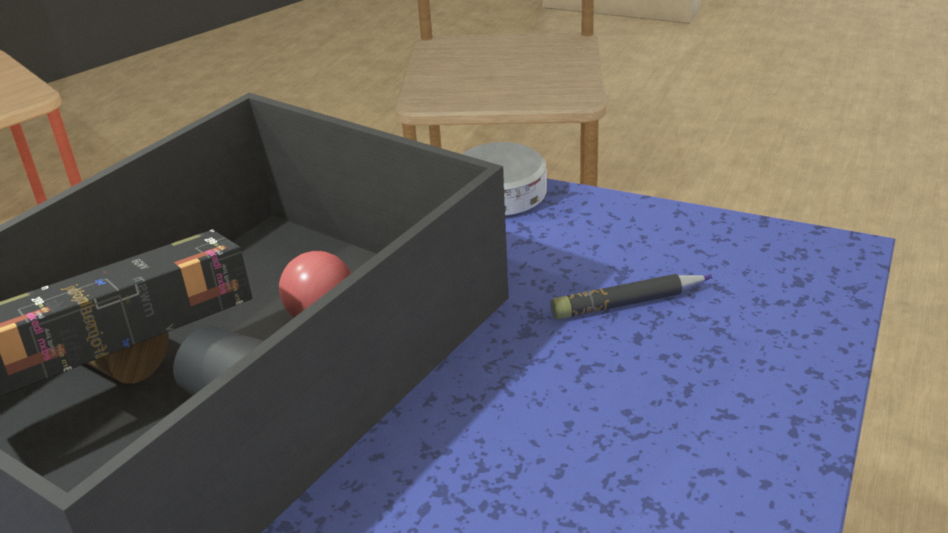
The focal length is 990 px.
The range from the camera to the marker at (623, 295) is 0.76m.
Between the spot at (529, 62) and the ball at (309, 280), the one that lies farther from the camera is the spot at (529, 62).
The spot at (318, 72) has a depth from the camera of 3.37m.
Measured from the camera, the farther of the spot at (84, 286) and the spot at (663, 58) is the spot at (663, 58).
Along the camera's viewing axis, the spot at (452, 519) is 0.61m out.
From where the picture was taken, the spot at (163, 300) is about 0.67m away.
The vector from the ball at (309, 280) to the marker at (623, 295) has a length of 0.24m.
